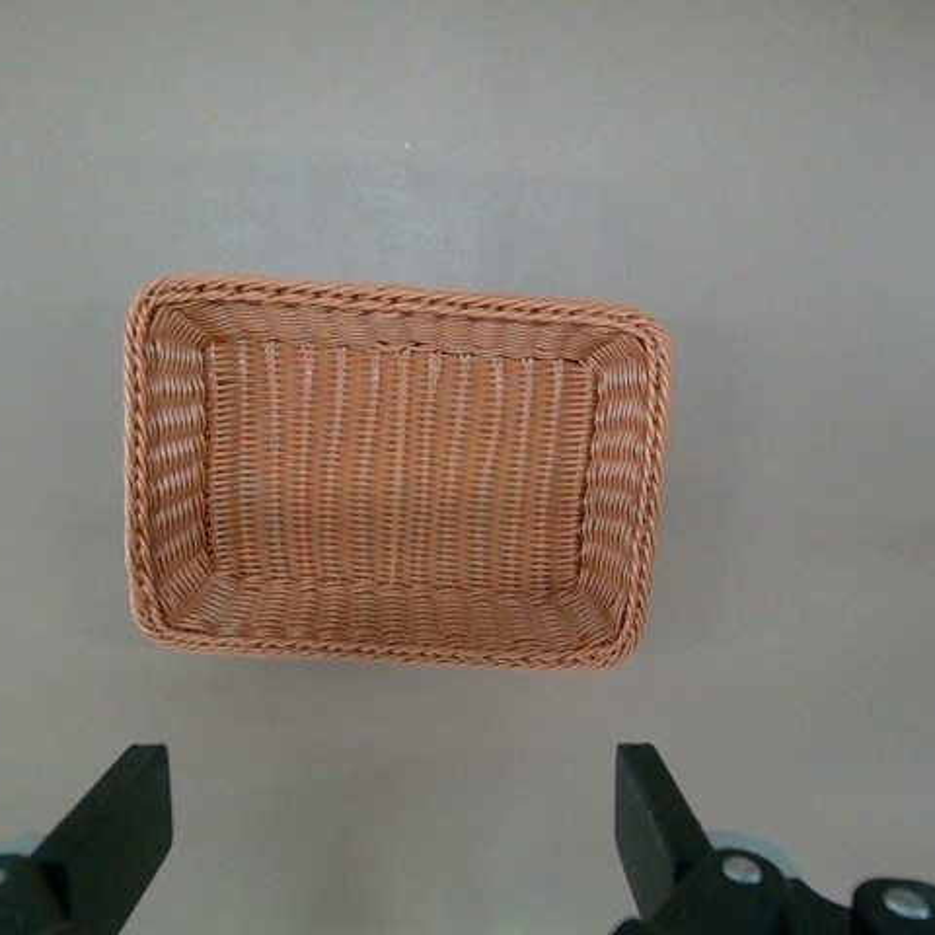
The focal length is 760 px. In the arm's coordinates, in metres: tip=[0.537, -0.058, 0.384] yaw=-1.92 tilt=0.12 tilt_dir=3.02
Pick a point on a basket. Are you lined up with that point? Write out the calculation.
Basket: pixel (378, 472)
Going straight down, the gripper lands at: (413, 454)
Gap right in the image: about -0.024 m
Gap up in the image: about -0.012 m
Image right, in the arm's axes = (cos(yaw), sin(yaw)) = (cos(-1.92), sin(-1.92)) = (-0.342, -0.940)
Image up, in the arm's axes = (-sin(yaw), cos(yaw)) = (0.940, -0.342)
Move = gap right * image right + gap up * image up = -0.024 * (-0.342, -0.940) + (-0.012) * (0.940, -0.342) = (-0.003, 0.027) m
New position = tip + move = (0.537, -0.058) + (-0.003, 0.027) = (0.534, -0.031) m
Distance to move = sqrt((-0.003)^2 + 0.027^2) = 0.027 m
Lined up (within 0.02 m)? 0.027 >= 0.02, so no
